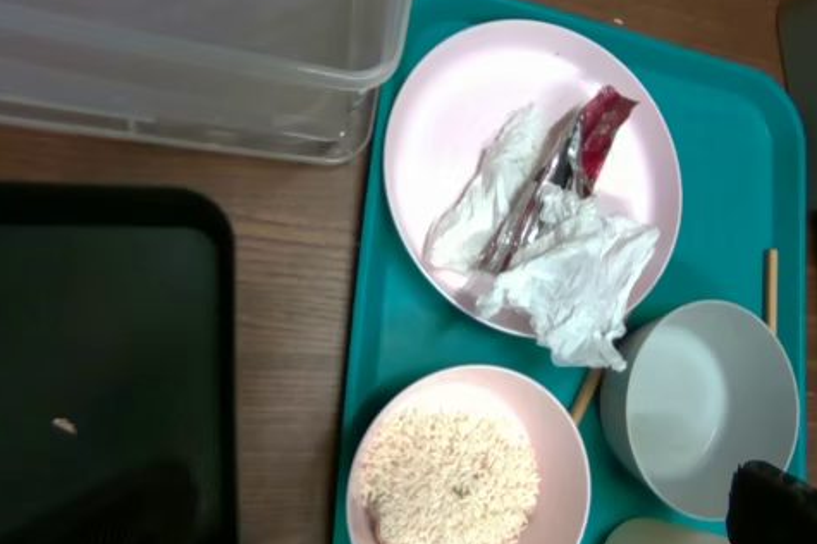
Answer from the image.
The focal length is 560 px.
[INFO] TCP approach distance the white bowl at (700, 400): 214 mm.
[INFO] tool tip to the thin wooden chopstick at (769, 255): 366 mm.
[INFO] left/right shift for the white bowl at (700, 400): Right: 150 mm.
